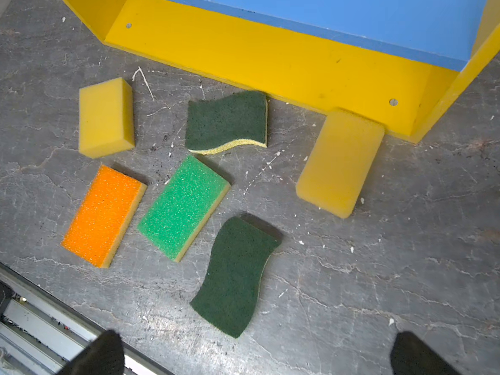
From the orange sponge at (x=111, y=202), in which camera directions and by how much does the yellow sponge at (x=334, y=174) lie? Left/right, up/down, forward/back please.
A) right 29 cm; down 3 cm; back 5 cm
B) right 29 cm; up 3 cm; back 5 cm
C) left 29 cm; down 3 cm; back 5 cm
D) left 29 cm; up 3 cm; back 5 cm

B

What horizontal direction, left or right, takes the bright green sponge at (x=196, y=189) to the yellow sponge at (x=334, y=174) in this picture?
A) right
B) left

A

Assess: does a 55 cm forward motion of the gripper take the fingertips past the bright green sponge at (x=196, y=189)?
A) Yes
B) No

A

